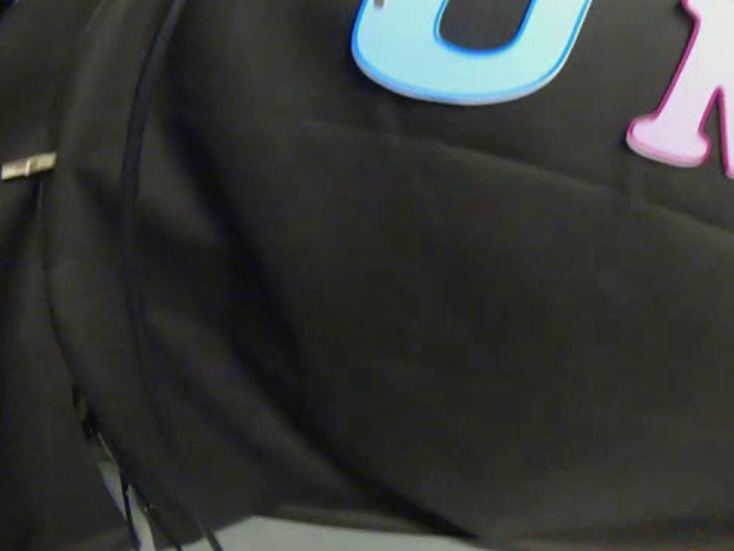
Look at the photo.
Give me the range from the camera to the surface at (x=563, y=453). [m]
I'd say 0.755 metres.
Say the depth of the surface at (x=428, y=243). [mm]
Approximately 683 millimetres.
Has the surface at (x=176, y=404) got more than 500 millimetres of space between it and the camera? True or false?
true
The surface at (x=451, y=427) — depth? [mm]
It's about 799 millimetres away.
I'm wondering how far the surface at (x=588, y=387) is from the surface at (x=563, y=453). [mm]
It comes to 170 millimetres.
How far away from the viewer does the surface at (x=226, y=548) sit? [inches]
Depth: 37.7 inches.
